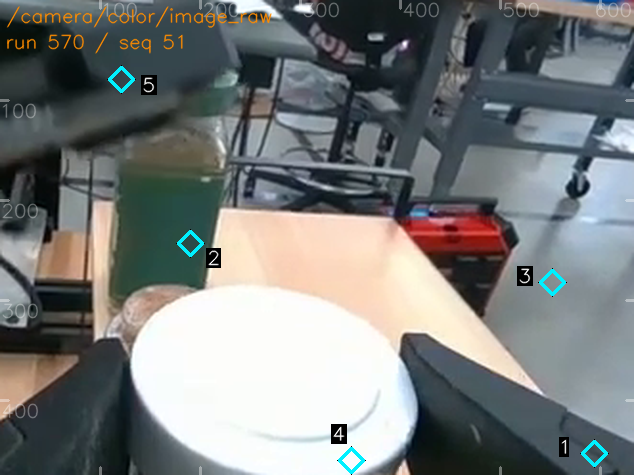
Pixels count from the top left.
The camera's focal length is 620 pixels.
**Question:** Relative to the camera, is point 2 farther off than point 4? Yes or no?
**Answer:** Yes.

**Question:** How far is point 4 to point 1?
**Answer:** About 2.8 cm.

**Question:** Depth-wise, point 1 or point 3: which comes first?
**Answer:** Point 1.

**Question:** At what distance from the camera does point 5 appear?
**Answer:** About 11.1 cm.

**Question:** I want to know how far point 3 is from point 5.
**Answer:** About 276.3 cm.

